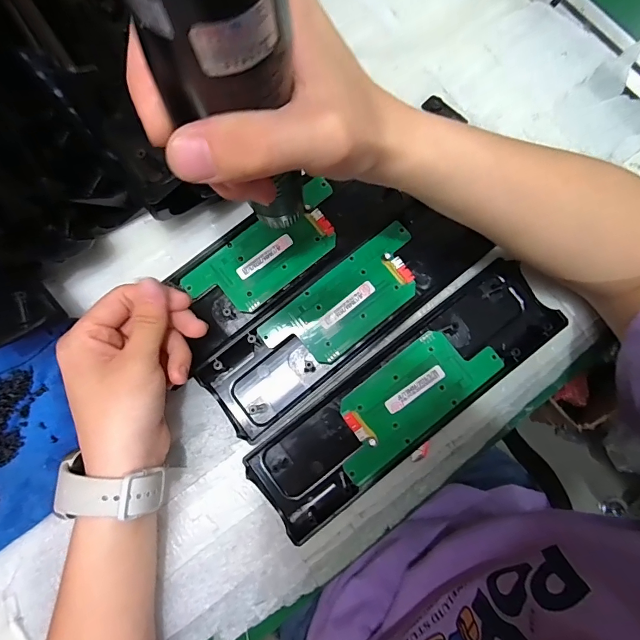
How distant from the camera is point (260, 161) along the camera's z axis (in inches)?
4.99

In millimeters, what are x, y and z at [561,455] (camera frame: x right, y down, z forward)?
(623, 349, 1037)

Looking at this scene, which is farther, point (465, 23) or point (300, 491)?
point (465, 23)

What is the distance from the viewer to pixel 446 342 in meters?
0.30

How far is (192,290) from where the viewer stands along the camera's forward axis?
308 millimetres

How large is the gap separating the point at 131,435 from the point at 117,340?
61mm

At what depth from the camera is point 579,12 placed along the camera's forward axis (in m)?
0.37

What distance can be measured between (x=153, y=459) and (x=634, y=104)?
0.46 m

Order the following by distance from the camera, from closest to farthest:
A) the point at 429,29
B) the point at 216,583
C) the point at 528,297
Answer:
the point at 216,583
the point at 528,297
the point at 429,29

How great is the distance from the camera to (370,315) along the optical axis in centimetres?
30.4

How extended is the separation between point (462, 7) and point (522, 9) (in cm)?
5.4

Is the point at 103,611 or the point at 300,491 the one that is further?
the point at 300,491

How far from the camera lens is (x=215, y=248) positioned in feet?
1.02

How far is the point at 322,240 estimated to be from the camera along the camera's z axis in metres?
0.31

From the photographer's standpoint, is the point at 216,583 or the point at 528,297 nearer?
the point at 216,583

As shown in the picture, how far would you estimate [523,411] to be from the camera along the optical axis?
30.4 centimetres

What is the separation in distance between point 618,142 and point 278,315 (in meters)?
0.32

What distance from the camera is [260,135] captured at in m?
0.12

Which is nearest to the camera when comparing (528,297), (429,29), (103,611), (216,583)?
(103,611)

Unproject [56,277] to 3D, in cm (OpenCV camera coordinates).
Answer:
(-21.0, -3.4, 32.0)

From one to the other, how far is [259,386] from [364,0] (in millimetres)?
355

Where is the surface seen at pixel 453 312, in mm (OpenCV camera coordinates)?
(102, -6, 306)

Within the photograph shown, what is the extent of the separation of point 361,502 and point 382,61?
36.9cm
